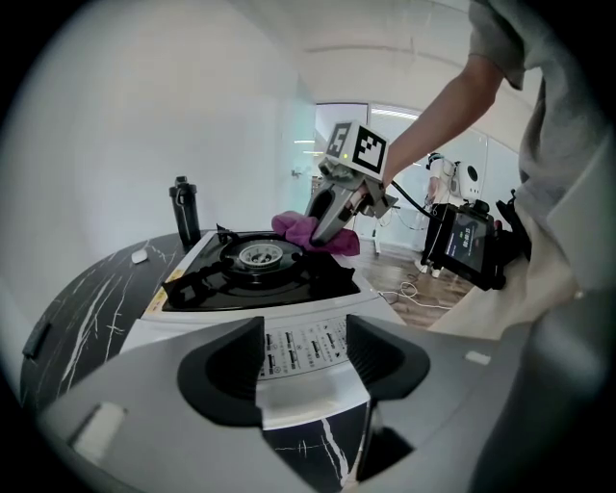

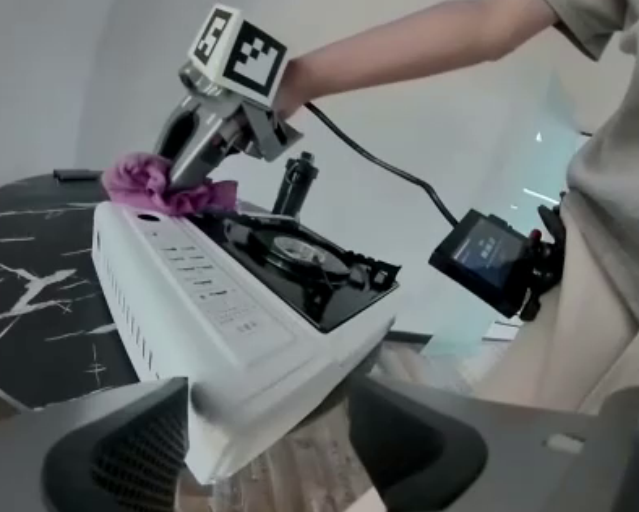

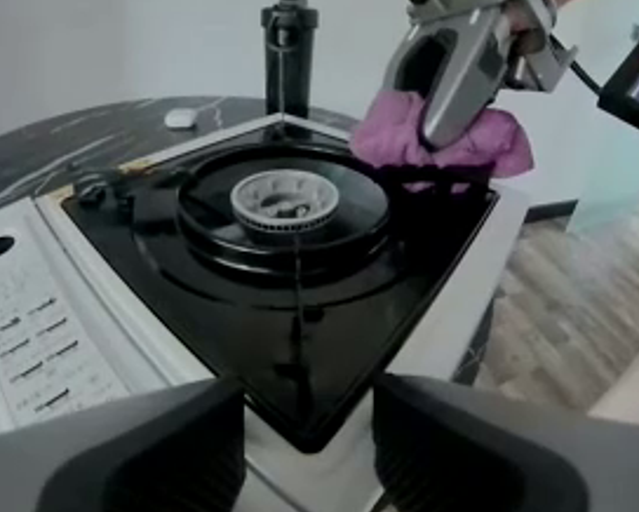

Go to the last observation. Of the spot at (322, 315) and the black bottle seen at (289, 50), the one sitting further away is the black bottle seen at (289, 50).
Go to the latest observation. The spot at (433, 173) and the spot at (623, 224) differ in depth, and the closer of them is the spot at (433, 173).
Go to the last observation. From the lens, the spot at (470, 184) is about 22.8 cm away.
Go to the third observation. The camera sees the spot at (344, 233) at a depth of 19.3 cm.
